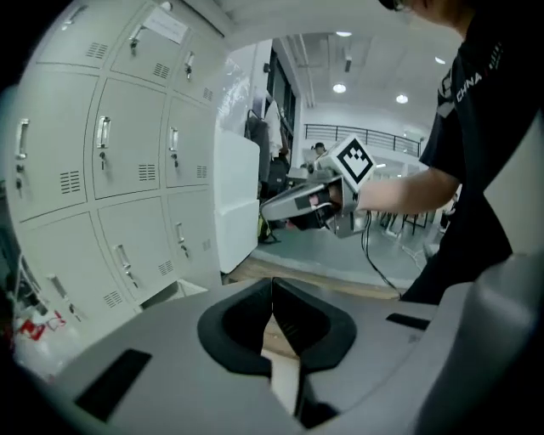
Query: Guess how far point column 193, row 287 is from the lens. [inches] Format: JSON
Result: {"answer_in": 23.7}
Query: Guess how far point column 383, row 251 is from the lens. [inches] Format: JSON
Result: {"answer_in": 60.1}
Query: Guess how far point column 161, row 139 is from the lens. [inches] Format: JSON
Result: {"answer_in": 15.8}
Query: Guess how far point column 308, row 145 is from the lens. [inches] Format: JSON
Result: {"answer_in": 246.7}
Query: Guess how far point column 204, row 218 is from the lens. [inches] Format: JSON
Result: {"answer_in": 29.4}
